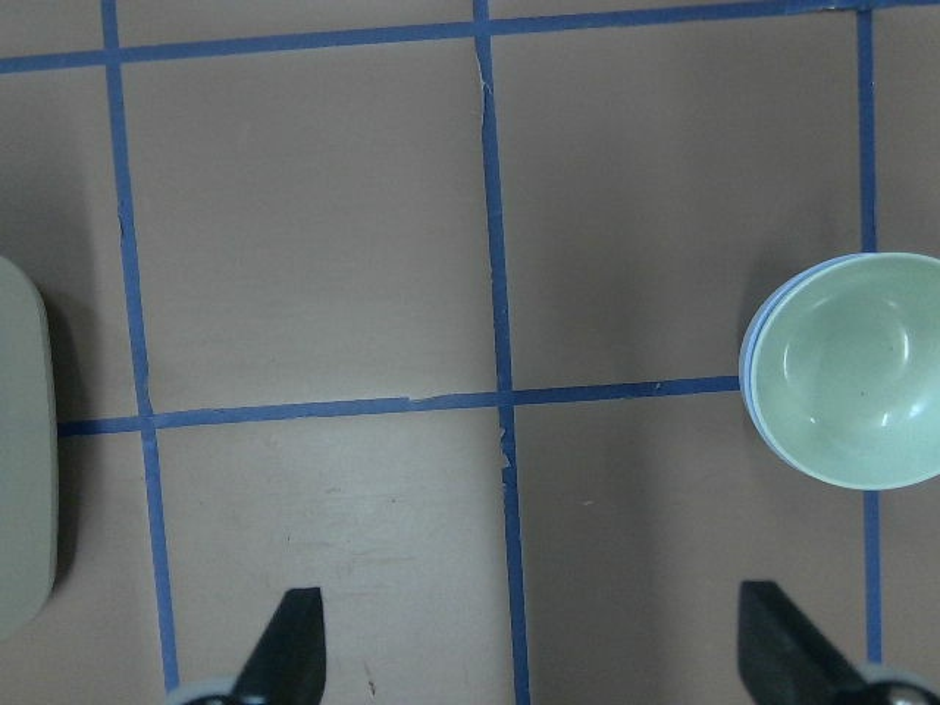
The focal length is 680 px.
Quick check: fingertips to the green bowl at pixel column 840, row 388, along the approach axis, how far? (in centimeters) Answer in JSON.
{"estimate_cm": 28.4}
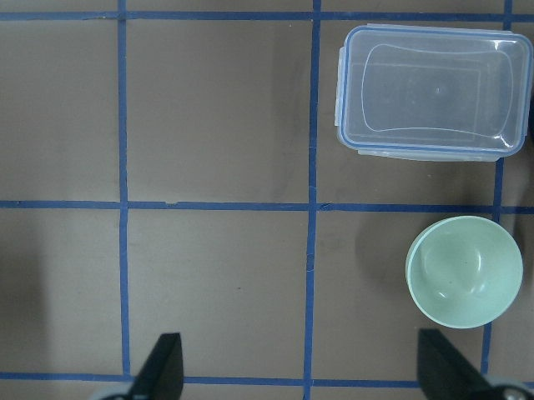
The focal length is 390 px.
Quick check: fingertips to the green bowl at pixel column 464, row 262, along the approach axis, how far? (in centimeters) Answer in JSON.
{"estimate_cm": 33.7}
